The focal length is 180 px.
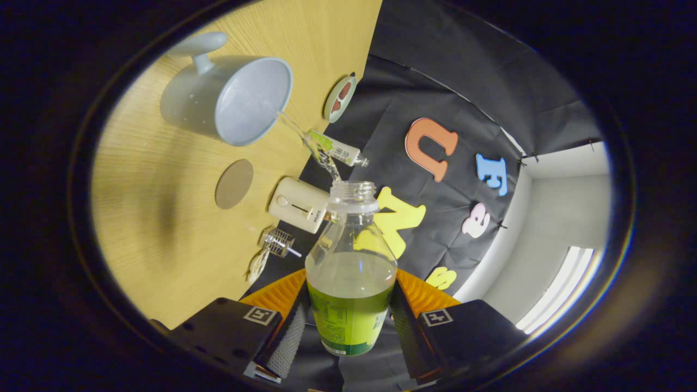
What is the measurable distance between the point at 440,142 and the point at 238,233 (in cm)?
97.7

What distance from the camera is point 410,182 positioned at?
0.82m

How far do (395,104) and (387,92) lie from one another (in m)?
0.08

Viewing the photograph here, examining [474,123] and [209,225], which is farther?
[474,123]

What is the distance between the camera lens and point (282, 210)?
0.48m

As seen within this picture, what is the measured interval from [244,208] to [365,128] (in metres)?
0.61

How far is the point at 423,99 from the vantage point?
70.5 centimetres

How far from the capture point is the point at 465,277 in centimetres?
103.9

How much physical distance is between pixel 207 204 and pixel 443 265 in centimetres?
123.6

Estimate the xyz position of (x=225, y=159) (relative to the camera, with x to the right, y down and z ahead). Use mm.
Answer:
(-234, -83, 248)

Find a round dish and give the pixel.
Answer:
(340, 98)

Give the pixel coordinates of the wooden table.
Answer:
(163,217)

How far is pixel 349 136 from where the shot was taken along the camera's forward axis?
0.72 meters

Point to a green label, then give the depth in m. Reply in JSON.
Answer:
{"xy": [338, 149], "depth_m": 0.495}

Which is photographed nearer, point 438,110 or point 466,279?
point 438,110

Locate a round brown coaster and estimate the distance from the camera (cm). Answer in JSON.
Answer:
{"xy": [234, 184], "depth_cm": 31.7}

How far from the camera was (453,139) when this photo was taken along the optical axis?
0.79 metres

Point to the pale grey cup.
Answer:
(228, 98)

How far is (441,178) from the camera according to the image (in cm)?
83.8

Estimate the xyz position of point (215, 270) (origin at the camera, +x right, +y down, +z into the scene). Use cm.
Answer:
(-39.2, 23.2, 33.6)

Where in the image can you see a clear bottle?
(350, 262)

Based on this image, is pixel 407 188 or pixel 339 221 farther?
pixel 407 188

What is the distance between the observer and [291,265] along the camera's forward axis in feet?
2.68
